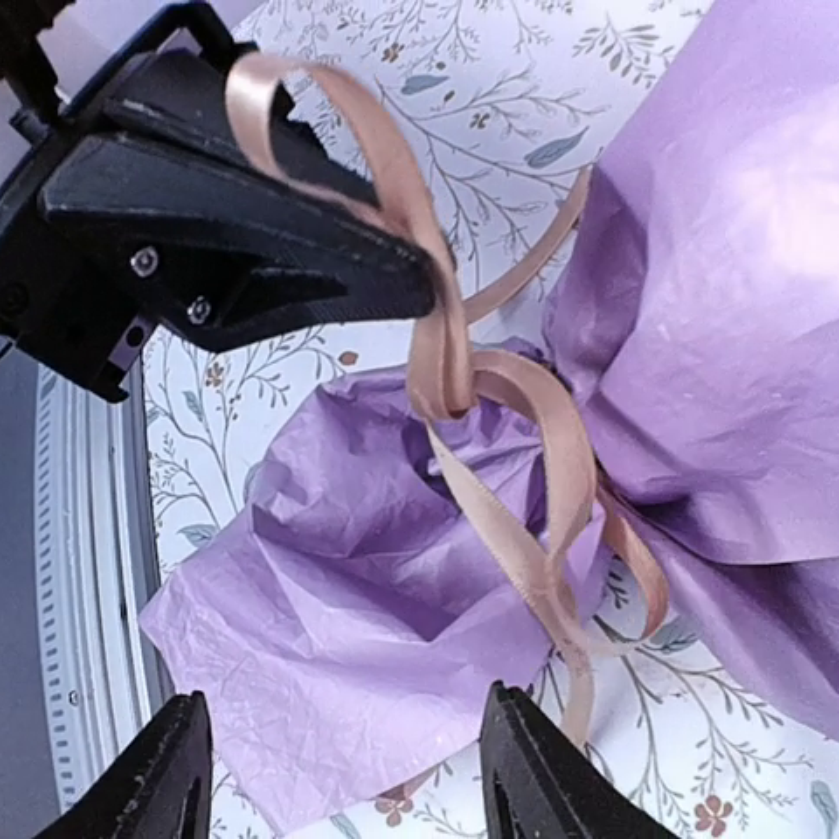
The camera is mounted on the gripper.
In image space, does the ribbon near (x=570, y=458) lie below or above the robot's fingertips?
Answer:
above
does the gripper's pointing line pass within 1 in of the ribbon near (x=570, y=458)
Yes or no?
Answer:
no
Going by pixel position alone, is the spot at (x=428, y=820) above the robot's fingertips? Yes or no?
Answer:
no
